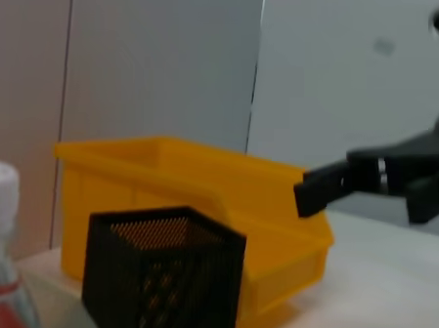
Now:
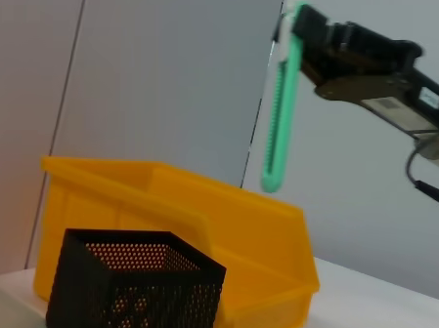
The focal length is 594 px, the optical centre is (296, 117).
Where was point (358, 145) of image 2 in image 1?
[357, 98]
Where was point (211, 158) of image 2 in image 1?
[215, 124]
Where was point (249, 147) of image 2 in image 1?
[251, 107]
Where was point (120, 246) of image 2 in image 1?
[143, 225]
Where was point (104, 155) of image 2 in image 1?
[111, 134]
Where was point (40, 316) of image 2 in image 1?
[76, 297]
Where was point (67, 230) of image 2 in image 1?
[92, 215]
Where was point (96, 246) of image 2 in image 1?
[120, 227]
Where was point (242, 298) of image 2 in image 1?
[261, 258]
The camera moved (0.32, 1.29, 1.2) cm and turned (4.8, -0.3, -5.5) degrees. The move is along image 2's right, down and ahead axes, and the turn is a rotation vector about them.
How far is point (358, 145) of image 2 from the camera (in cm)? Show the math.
Match in image 1: (357, 98)
Lens distortion: small
Corrected for the turn = (357, 98) rotated by (-4.8, 0.3, 5.5) degrees = (359, 154)
Shift in y = 154 − 145 = 9 px, too small to triangulate
Depth ≈ 91.9 cm
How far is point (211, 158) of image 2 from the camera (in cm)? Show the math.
Match in image 1: (215, 124)
Lens distortion: small
Corrected for the turn = (215, 124) rotated by (-4.8, 0.3, 5.5) degrees = (215, 166)
Shift in y = 166 − 158 = 8 px, too small to triangulate
Depth ≈ 84.4 cm
